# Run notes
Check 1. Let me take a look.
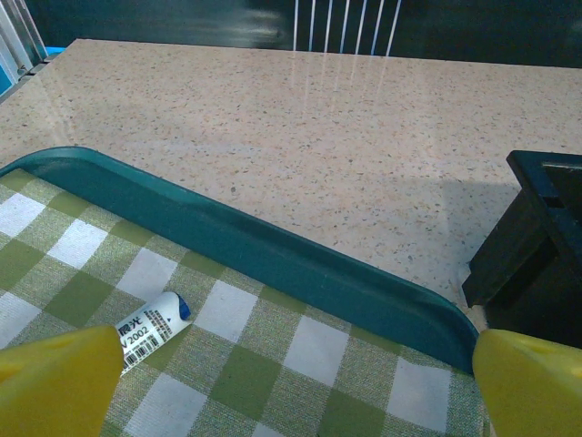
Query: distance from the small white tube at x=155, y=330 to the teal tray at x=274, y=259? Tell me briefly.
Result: ~7.5cm
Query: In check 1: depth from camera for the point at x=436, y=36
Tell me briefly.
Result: Roughly 40.2cm from the viewpoint.
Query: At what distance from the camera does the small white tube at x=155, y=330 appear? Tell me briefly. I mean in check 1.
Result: 15.2cm or so.
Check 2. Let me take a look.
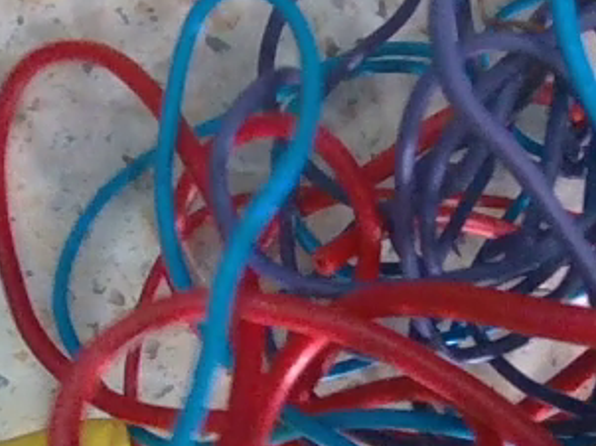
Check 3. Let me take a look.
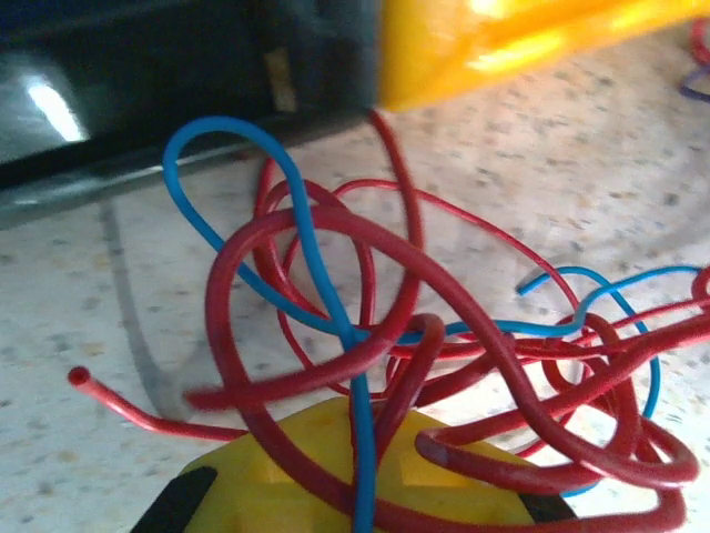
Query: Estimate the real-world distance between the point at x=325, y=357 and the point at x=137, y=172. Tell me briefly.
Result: I'd say 5.9cm.
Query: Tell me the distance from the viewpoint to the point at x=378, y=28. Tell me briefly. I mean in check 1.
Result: About 39.8cm.
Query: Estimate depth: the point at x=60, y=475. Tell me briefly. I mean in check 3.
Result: Maybe 9.5cm.
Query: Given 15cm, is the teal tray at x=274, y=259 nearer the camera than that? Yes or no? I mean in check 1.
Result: No
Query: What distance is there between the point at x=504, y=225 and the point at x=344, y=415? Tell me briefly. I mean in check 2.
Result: Straight line: 3.3cm.
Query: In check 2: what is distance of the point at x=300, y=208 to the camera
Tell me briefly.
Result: Roughly 10.4cm from the viewpoint.
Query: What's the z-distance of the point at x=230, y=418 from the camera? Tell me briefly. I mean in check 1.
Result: The depth is 14.5cm.
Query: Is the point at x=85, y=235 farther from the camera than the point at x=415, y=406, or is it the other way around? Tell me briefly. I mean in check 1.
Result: It would be the point at x=85, y=235.
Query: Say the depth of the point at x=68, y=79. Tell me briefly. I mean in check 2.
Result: 10.2cm, roughly.
